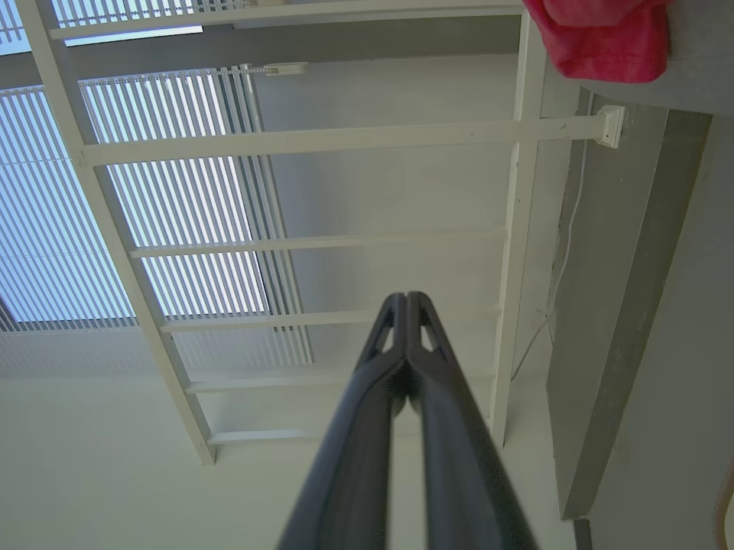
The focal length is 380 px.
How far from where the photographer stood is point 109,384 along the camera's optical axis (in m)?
1.251

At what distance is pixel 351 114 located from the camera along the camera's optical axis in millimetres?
875

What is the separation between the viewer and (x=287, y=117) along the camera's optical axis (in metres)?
0.880

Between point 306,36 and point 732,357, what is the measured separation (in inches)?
36.88

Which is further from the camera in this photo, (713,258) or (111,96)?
(111,96)

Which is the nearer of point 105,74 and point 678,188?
point 678,188

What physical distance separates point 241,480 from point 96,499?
0.424 m

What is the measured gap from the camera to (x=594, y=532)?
0.928 metres

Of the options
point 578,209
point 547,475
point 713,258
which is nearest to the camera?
point 713,258

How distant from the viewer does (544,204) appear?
863 mm

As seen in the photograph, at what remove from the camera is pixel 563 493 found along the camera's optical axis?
1006 mm

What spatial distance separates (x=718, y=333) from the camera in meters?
0.511

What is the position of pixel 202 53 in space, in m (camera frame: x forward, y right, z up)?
(0.787, -0.340, 0.459)

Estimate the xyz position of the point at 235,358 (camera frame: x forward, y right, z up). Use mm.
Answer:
(1124, -383, -246)

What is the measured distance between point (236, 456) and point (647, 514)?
104.3 centimetres

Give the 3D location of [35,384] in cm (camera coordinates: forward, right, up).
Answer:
(127.3, -109.5, -36.3)

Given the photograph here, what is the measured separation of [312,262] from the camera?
1.009m

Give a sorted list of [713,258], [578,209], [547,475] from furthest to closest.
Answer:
[547,475]
[578,209]
[713,258]

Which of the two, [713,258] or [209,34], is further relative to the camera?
[209,34]

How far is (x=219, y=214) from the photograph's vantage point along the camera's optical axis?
91.3 cm

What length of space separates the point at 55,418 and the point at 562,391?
1.516m

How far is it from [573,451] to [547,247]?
54.2 cm

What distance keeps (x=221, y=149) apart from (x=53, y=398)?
1.123 meters
